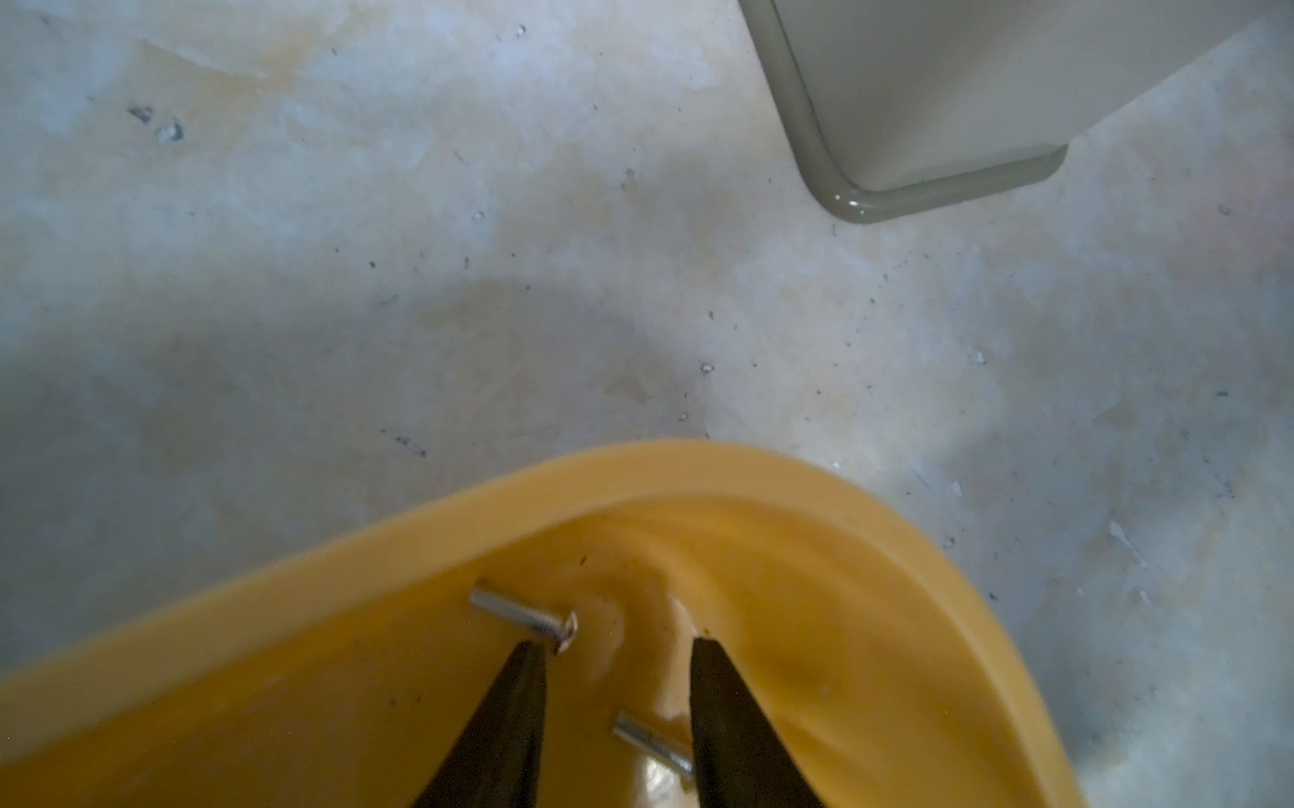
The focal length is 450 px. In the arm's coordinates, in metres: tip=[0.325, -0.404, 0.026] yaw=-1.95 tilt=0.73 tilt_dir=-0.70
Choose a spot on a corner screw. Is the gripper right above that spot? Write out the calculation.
Corner screw: at (520, 621)
Going straight down, the gripper lands at: (628, 648)
Error right in the image ≈ -0.023 m
Error up in the image ≈ 0.007 m
Image right, in the arm's axes = (cos(yaw), sin(yaw)) = (cos(-1.95), sin(-1.95)) = (-0.370, -0.929)
Image up, in the arm's axes = (-sin(yaw), cos(yaw)) = (0.929, -0.370)
Move = error right × image right + error up × image up = -0.023 × (-0.370, -0.929) + 0.007 × (0.929, -0.370) = (0.015, 0.019) m
Target = tip + move = (0.325, -0.404) + (0.015, 0.019) = (0.340, -0.385) m
Distance to move = √(0.015² + 0.019²) = 0.024 m
Lined up (within 0.02 m)? 0.024 ≥ 0.02, so no
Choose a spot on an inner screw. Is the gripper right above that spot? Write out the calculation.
Inner screw: at (652, 745)
Going straight down, the gripper lands at: (628, 648)
Error right in the image ≈ 0.005 m
Error up in the image ≈ -0.018 m
Image right, in the arm's axes = (cos(yaw), sin(yaw)) = (cos(-1.95), sin(-1.95)) = (-0.370, -0.929)
Image up, in the arm's axes = (-sin(yaw), cos(yaw)) = (0.929, -0.370)
Move = error right × image right + error up × image up = 0.005 × (-0.370, -0.929) + (-0.018) × (0.929, -0.370) = (-0.019, 0.002) m
Target = tip + move = (0.325, -0.404) + (-0.019, 0.002) = (0.306, -0.402) m
Distance to move = √((-0.019)² + 0.002²) = 0.019 m
Lined up (within 0.02 m)? 0.019 < 0.02, so yes
